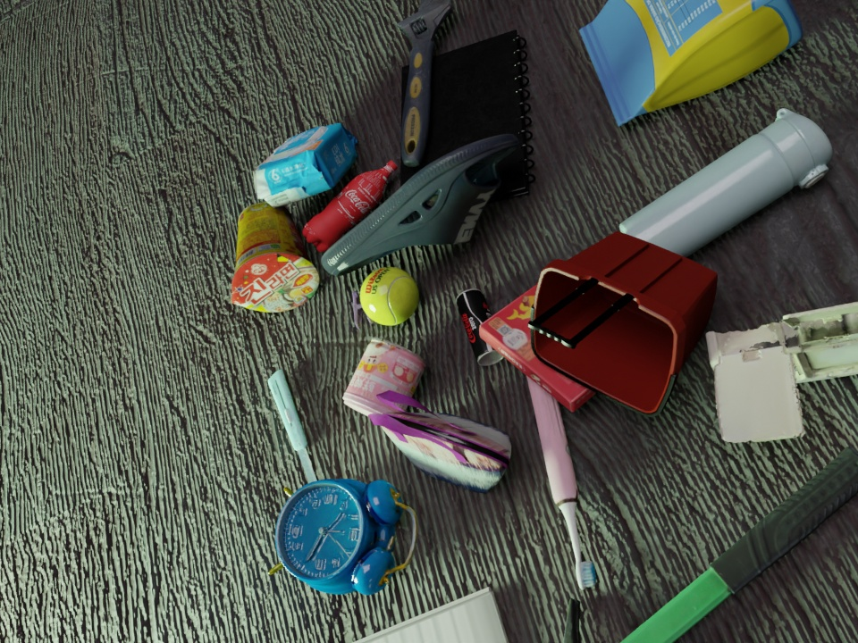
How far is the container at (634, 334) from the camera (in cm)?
72.9
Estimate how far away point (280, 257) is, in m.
0.94
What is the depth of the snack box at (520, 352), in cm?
82.2
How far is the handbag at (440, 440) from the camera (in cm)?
77.3
